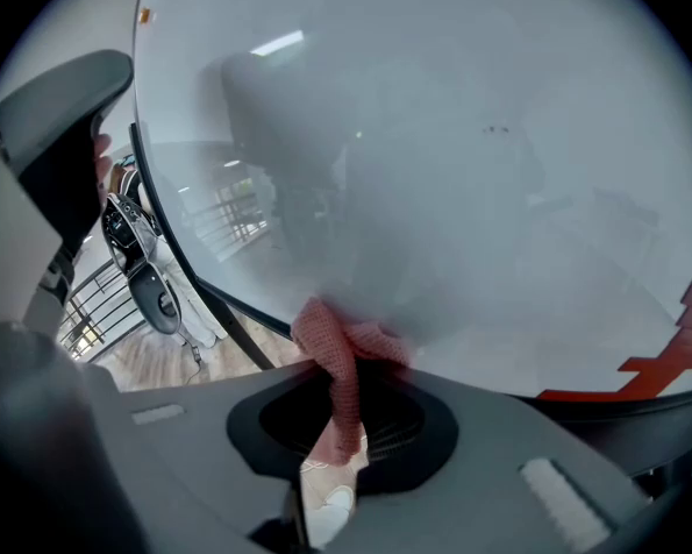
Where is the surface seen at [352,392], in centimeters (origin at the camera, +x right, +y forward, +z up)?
(0.4, 8.8, -6.4)

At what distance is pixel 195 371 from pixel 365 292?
1.62 m

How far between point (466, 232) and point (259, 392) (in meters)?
0.10

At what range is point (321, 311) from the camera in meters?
0.10

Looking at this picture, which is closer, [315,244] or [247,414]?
[247,414]

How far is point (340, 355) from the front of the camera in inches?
3.51

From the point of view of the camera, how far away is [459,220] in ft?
0.20

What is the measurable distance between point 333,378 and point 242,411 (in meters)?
0.05

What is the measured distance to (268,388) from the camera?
0.06 meters

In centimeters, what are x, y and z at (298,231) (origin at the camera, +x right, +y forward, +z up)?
(-2.9, 10.1, 2.8)

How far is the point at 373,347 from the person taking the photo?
0.311 ft

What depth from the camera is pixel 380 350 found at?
0.310 ft

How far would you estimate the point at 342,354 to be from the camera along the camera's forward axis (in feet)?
0.29

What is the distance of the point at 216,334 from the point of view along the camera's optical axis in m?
1.23

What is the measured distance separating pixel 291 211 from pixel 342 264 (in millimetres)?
44

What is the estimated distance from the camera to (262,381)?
2.63 inches

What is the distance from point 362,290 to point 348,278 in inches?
0.41

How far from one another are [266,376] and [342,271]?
0.218 feet

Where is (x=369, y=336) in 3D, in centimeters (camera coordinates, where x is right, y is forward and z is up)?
(1.3, 9.5, -3.4)
